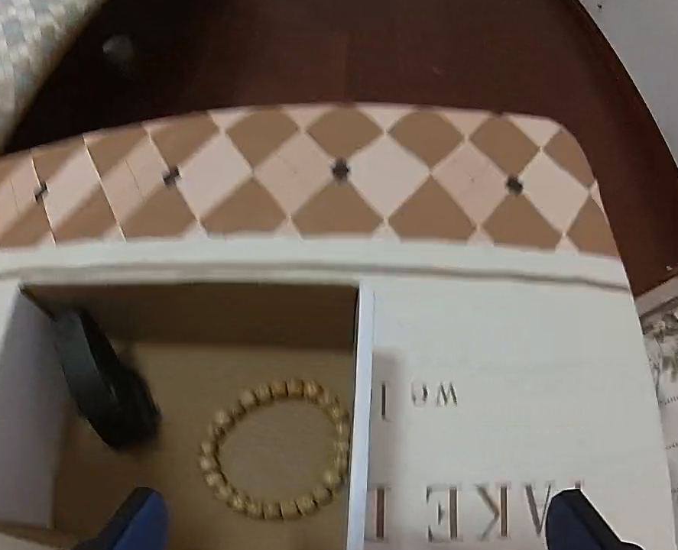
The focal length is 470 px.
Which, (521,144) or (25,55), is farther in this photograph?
(25,55)

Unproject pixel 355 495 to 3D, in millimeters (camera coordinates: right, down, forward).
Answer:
(6, 77, 152)

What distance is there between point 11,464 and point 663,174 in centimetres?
121.3

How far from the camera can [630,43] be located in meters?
0.986

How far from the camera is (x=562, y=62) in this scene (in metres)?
1.158

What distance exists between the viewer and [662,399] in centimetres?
47.4

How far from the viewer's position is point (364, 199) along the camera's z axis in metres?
0.306

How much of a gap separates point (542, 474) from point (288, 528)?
13.7 centimetres

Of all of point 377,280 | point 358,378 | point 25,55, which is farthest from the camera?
point 25,55

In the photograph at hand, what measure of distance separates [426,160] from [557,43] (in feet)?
4.091

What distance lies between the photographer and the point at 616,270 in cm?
28.2

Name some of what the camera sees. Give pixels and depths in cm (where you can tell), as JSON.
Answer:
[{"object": "box", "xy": [360, 421], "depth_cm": 16.6}, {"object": "tan-and-cream diamond-checked tabletop", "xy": [421, 184], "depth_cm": 31.3}, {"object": "pale yellow beaded bracelet", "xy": [276, 448]}]

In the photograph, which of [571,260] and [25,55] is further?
[25,55]

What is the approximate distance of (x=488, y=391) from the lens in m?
0.242

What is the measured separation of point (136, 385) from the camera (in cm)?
23.2

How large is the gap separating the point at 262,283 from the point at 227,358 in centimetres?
7.3

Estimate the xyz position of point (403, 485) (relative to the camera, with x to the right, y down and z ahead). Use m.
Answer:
(0.033, 0.105, 0.218)

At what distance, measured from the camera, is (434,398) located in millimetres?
241
